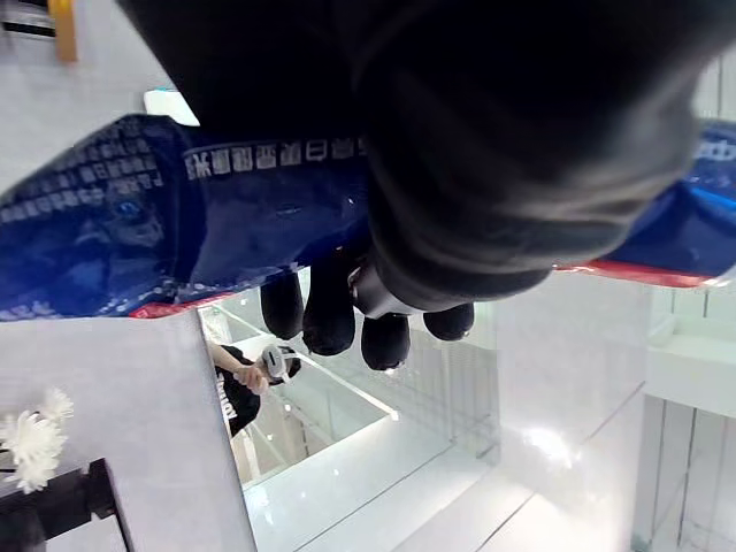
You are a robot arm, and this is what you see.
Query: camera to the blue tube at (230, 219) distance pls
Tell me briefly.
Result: Depth: 82 mm.
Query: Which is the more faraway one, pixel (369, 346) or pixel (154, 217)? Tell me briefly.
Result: Farther: pixel (369, 346)
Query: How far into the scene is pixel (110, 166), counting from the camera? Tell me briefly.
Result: About 72 mm.
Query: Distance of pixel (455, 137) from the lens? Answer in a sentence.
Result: Its depth is about 50 mm.
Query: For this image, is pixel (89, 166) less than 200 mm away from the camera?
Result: Yes
